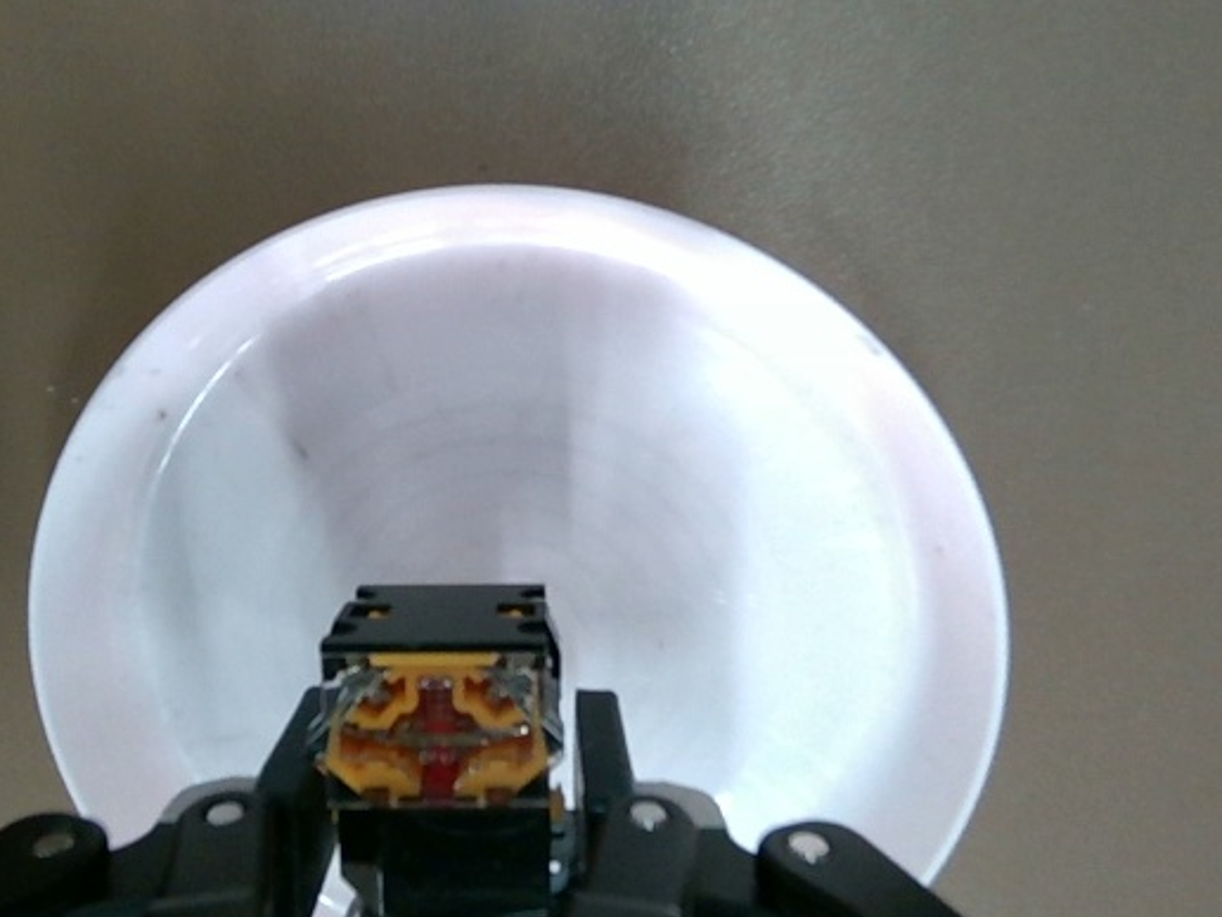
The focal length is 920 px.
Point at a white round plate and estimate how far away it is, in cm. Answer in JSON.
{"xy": [576, 394], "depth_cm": 17.4}
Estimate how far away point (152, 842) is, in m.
0.118
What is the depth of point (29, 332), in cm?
18.1
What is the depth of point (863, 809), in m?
0.185
